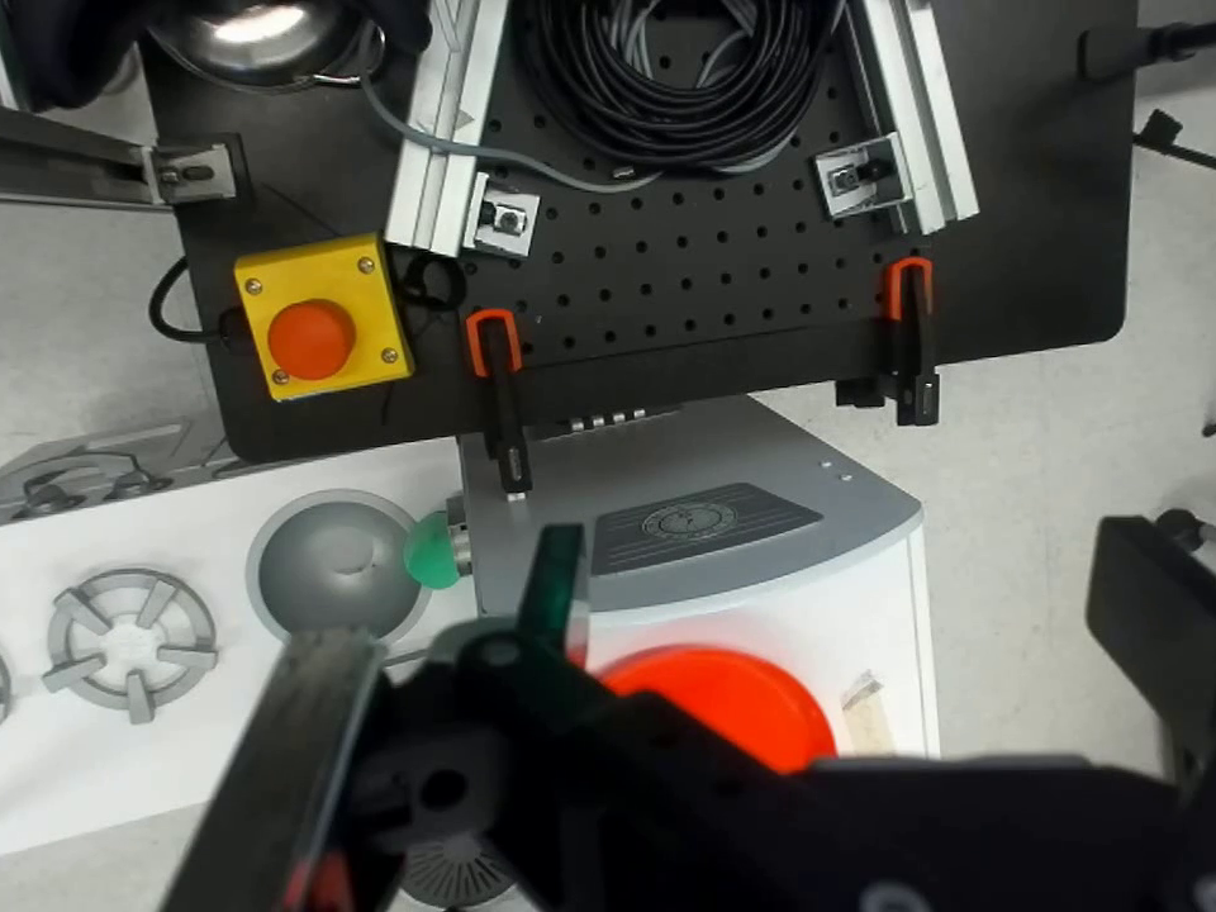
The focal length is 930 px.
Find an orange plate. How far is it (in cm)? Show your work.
Position in the image: (730, 688)
Opposite edges: (641, 653), (834, 746)
Size in the image = sqrt((834 - 641)^2 + (746 - 653)^2) = 214 px
Actual size: about 12.6 cm
Distance from the camera = focal length * actual size / size in the image = 930 * 12.6 / 214 = 54.8 cm
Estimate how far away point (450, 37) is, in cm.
46.2
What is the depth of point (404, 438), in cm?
56.5
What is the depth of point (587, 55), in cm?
49.8
